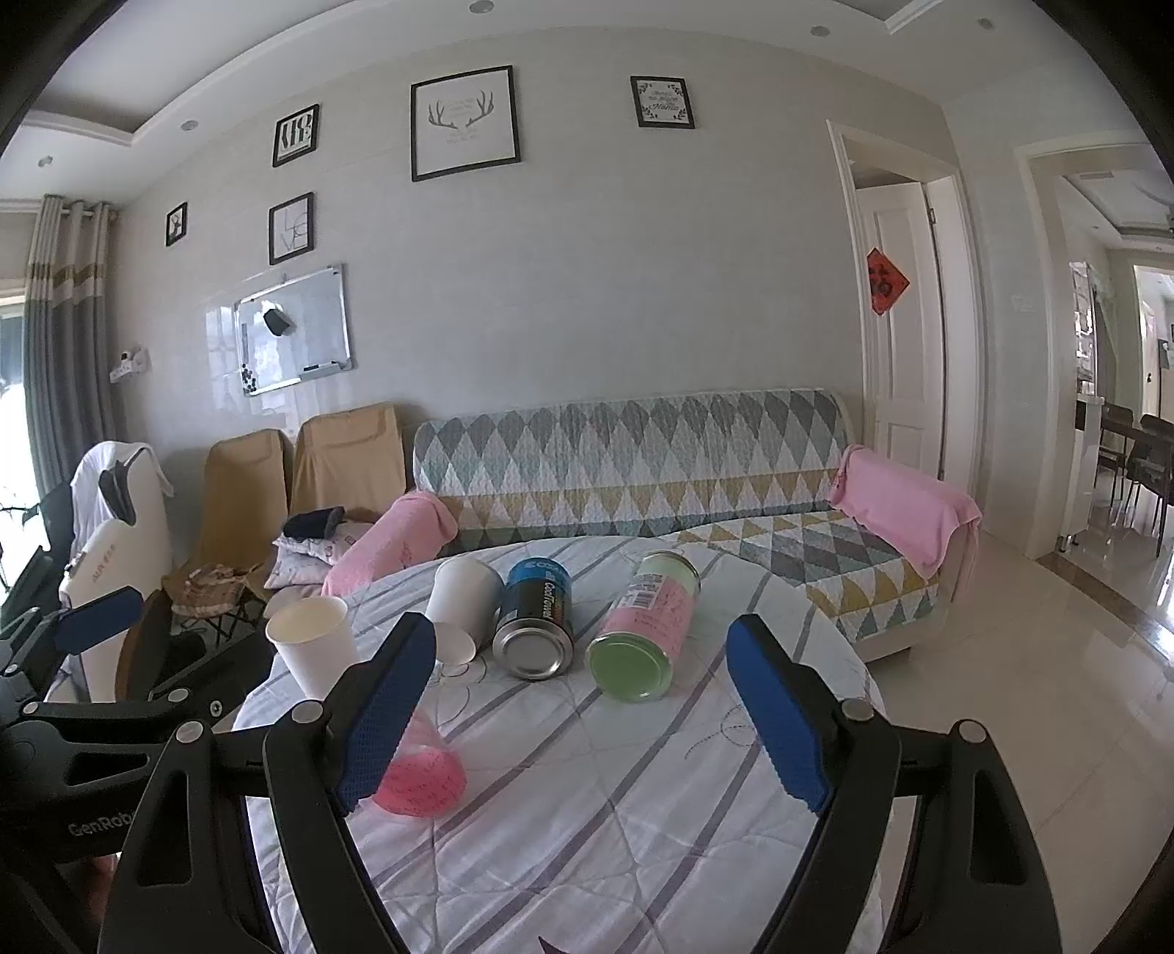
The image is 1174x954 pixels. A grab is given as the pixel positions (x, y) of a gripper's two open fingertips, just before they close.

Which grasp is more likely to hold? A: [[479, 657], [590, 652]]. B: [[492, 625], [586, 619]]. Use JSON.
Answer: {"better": "B", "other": "slips"}

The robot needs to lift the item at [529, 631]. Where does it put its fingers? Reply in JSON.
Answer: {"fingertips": [[494, 619], [583, 612]]}

